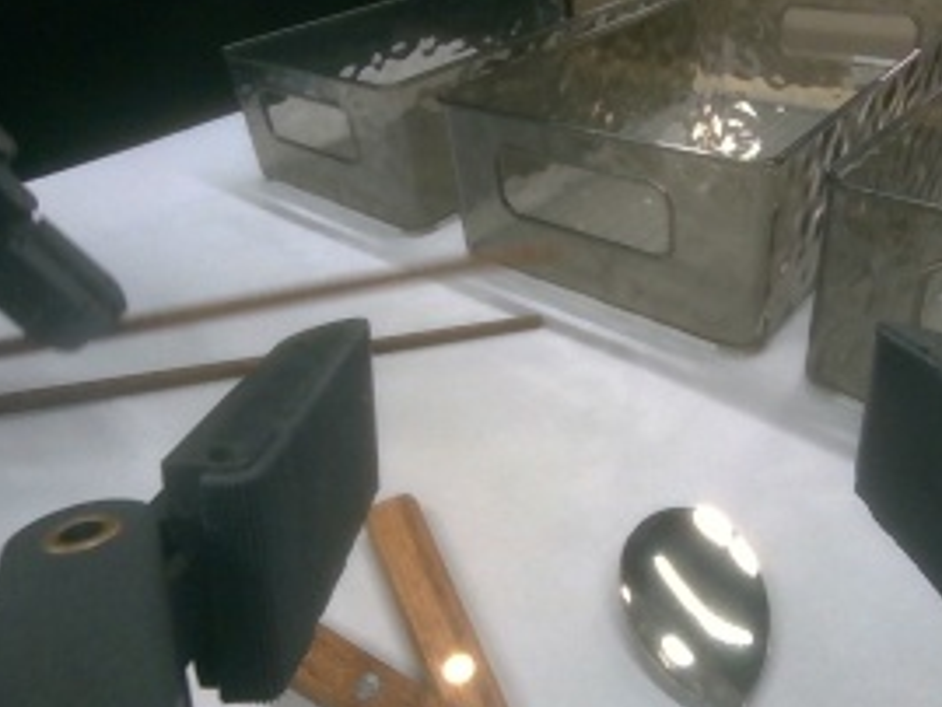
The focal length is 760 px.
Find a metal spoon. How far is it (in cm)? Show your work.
Position in the image: (691, 596)
Opposite edges: (628, 619), (768, 619)
Apparent size = 768 - 628 = 140 px
Actual size ~ 3.4 cm
Depth = focal length * actual size / apparent size = 760 * 3.4 / 140 = 18.5 cm
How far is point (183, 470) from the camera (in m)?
0.066
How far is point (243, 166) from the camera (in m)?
0.484
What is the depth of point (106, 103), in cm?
58.3
